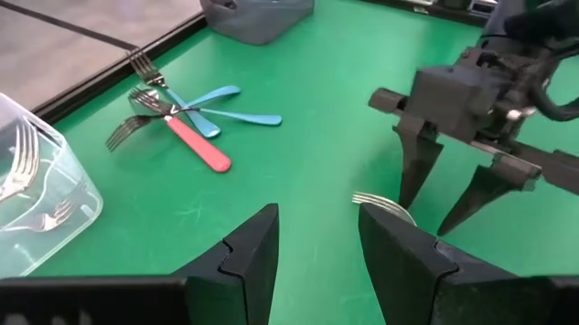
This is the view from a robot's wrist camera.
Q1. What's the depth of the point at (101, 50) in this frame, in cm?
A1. 207.8 cm

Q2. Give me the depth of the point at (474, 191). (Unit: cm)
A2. 22.3 cm

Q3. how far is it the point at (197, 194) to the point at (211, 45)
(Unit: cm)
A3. 28.9 cm

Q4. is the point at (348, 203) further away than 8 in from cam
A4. yes

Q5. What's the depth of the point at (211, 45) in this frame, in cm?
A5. 47.9 cm

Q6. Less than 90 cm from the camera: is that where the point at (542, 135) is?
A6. yes

